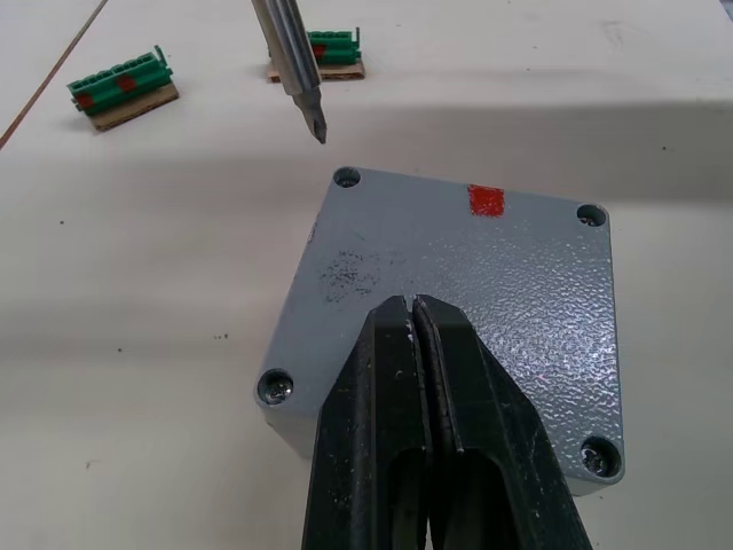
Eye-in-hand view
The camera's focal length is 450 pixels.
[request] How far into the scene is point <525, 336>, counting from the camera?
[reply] The camera is 99 millimeters from point <525, 336>.
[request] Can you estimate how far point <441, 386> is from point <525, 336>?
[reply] The distance is about 41 millimeters.
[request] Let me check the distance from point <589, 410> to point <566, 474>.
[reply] I'd say 14 millimeters.
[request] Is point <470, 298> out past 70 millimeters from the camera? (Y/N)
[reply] Y
